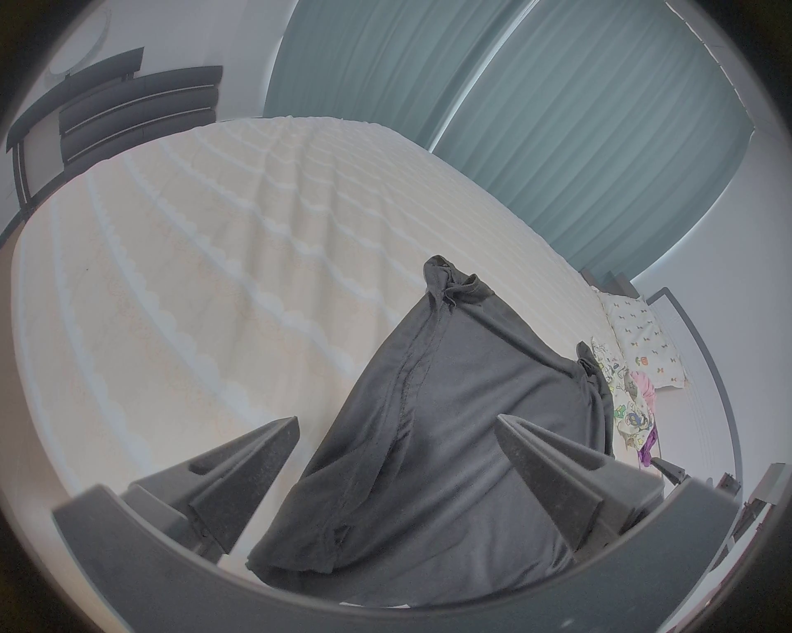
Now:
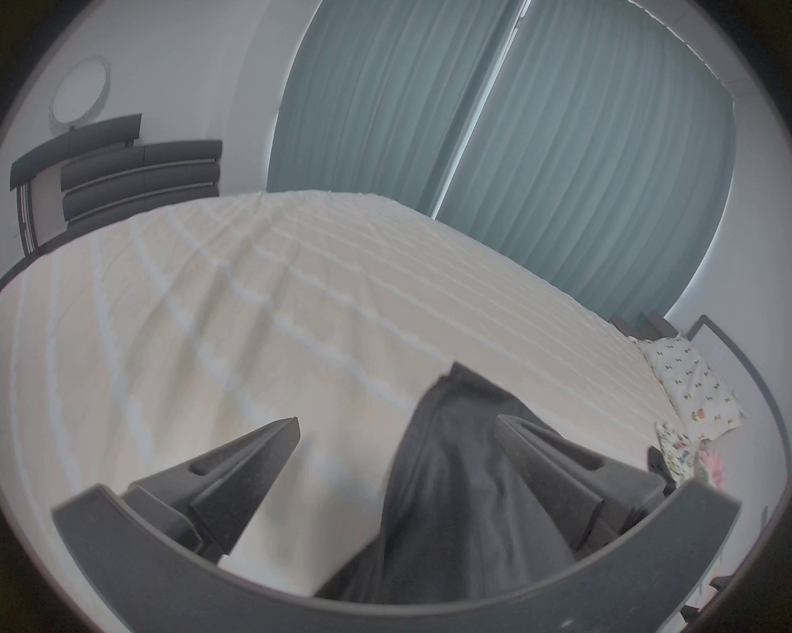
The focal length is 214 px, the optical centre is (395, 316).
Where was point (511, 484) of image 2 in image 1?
[466, 282]
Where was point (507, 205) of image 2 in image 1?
[501, 150]
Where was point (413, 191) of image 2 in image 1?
[413, 125]
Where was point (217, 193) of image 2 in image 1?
[214, 118]
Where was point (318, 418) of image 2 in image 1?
[373, 233]
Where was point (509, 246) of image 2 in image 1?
[497, 187]
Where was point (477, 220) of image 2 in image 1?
[471, 160]
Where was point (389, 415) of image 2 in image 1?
[405, 241]
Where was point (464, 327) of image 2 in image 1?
[446, 221]
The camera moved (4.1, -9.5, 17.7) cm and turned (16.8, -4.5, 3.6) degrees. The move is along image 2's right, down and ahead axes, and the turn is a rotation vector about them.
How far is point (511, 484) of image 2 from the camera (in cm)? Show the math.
Same point in image 1: (466, 282)
Lens distortion: too large to triangulate
Estimated depth ≈ 12.3 cm
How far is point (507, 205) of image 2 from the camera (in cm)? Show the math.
Same point in image 1: (501, 150)
Lens distortion: too large to triangulate
Estimated depth ≈ 107.0 cm
